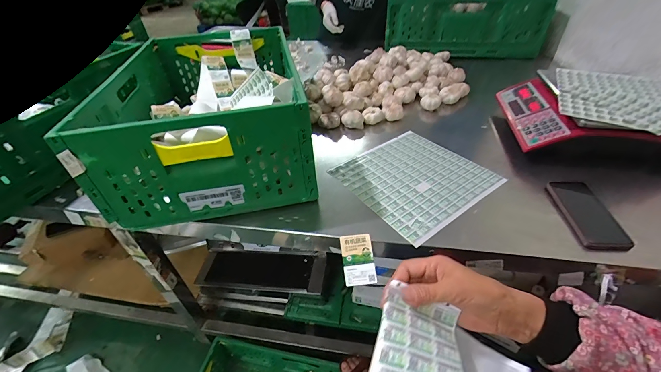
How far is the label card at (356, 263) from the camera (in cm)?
54.2
